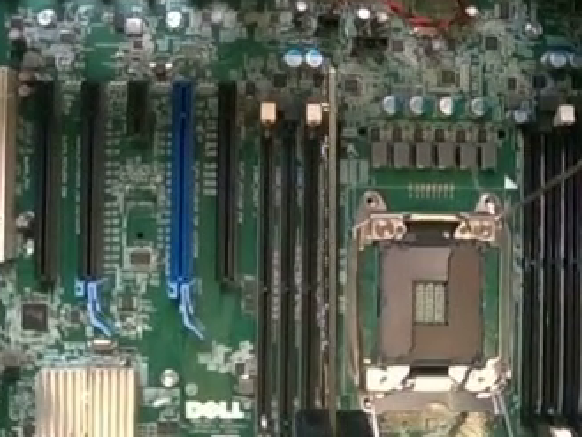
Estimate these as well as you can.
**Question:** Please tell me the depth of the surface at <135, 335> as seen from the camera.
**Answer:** 12.7 in

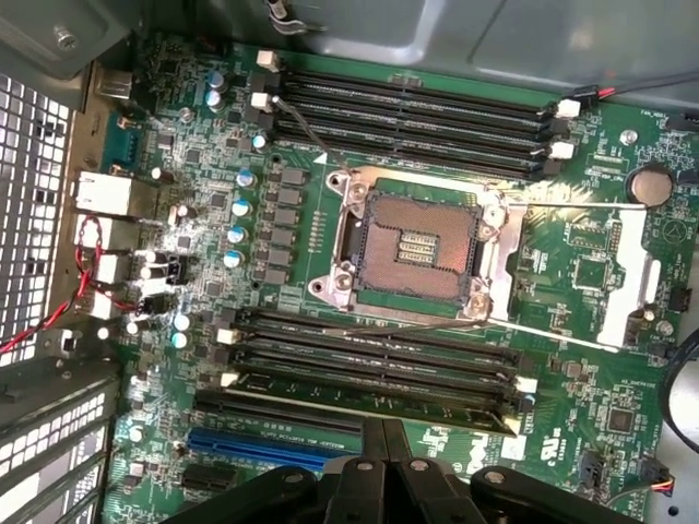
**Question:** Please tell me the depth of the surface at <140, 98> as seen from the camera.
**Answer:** 8.2 in

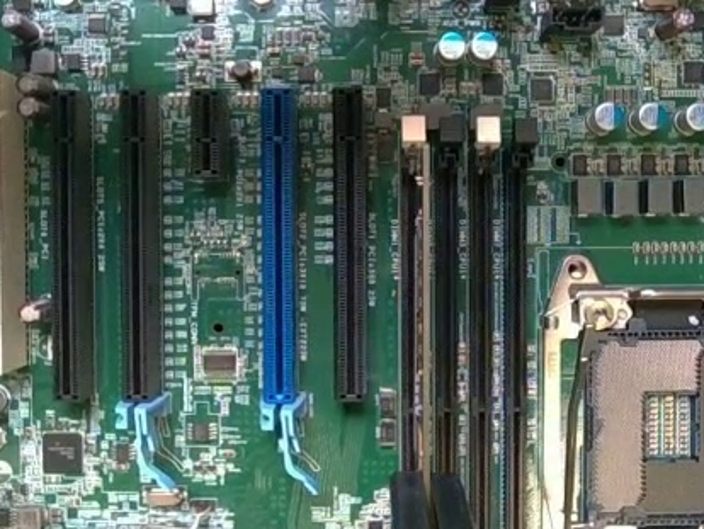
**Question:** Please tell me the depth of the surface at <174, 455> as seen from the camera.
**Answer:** 8.1 in

